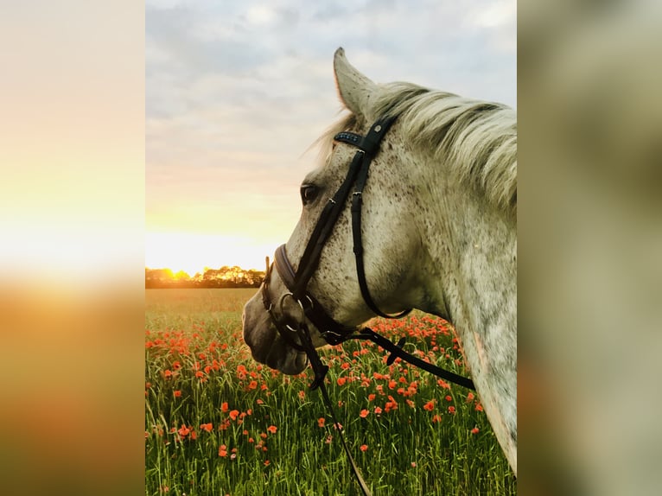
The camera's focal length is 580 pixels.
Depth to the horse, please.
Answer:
1180mm
